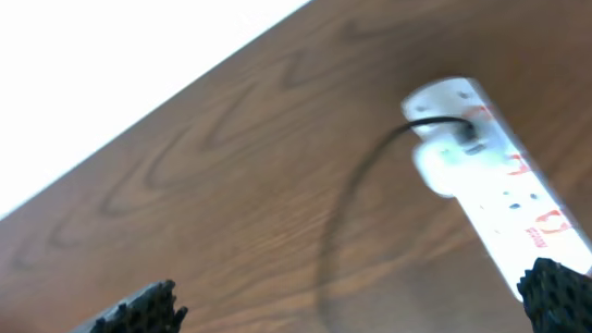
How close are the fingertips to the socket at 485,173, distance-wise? 24.5 centimetres
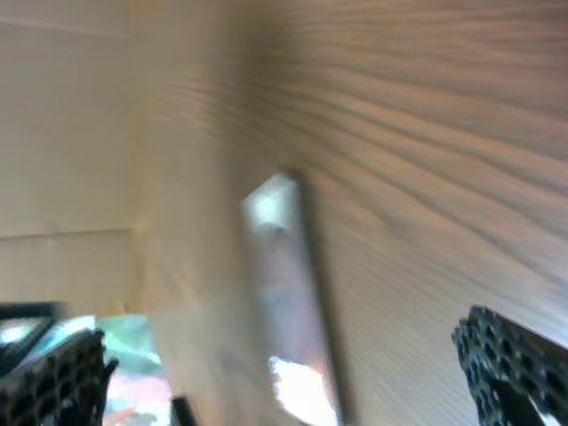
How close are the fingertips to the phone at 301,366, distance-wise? 16.5 centimetres
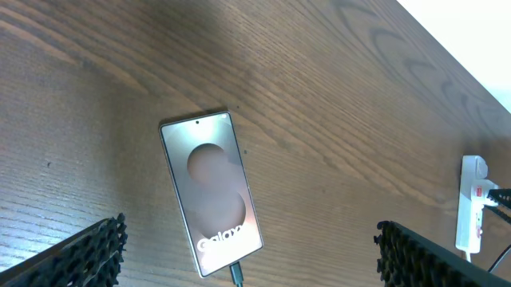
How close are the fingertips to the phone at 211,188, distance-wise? 18.4 centimetres
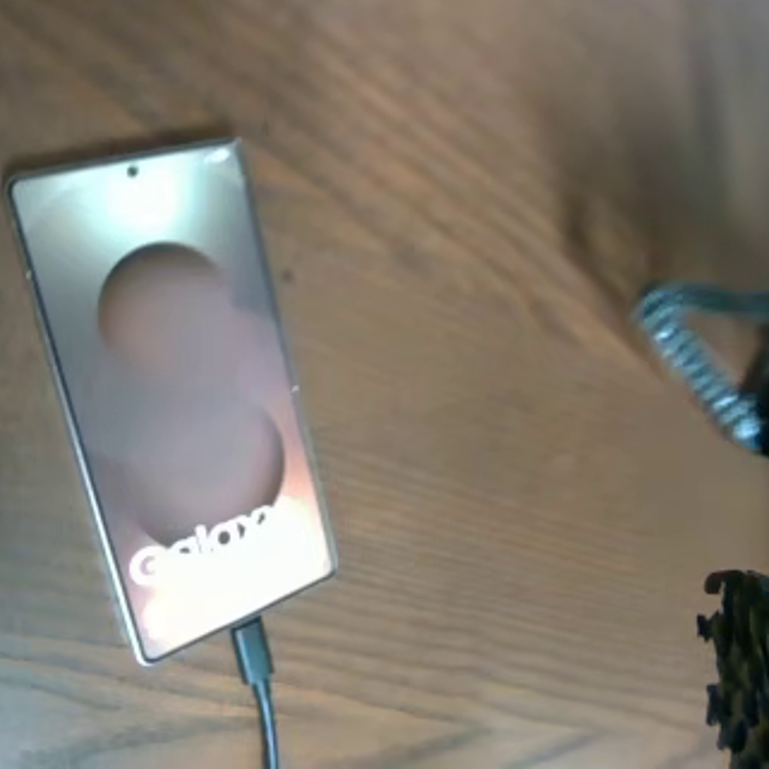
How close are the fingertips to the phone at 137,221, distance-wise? 17.7 centimetres
